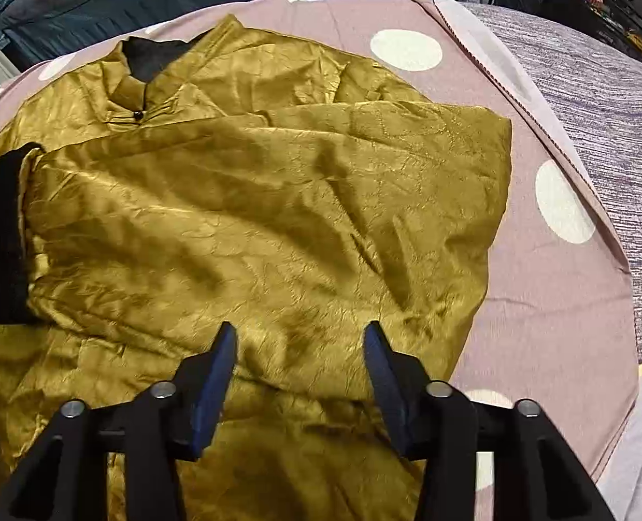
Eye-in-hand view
Operator: The surface at [182, 36] vs the surface at [408, 280]: is the first one farther from the camera?
Robot: yes
Operator: For the surface at [234, 109] and the surface at [200, 505], which is farther from the camera?
Robot: the surface at [234, 109]
Operator: Estimate how far from the lens the surface at [465, 286] is. (Unit: mm)
Robot: roughly 159 mm
